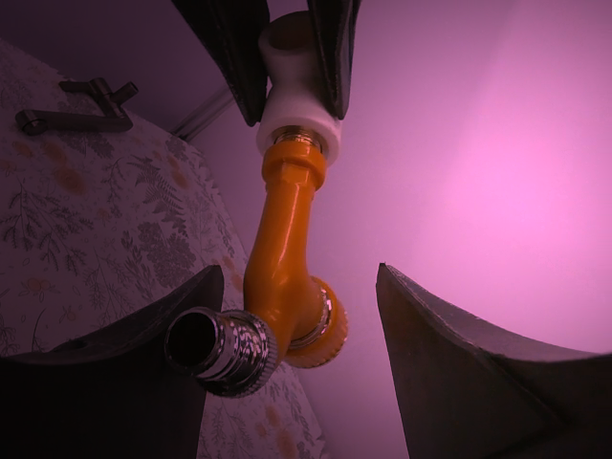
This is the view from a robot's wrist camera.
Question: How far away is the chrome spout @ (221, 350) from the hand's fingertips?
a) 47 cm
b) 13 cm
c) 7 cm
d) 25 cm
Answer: c

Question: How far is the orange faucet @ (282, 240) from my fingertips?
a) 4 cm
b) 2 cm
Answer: b

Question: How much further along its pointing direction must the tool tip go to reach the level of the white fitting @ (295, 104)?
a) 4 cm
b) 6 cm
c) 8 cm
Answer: b

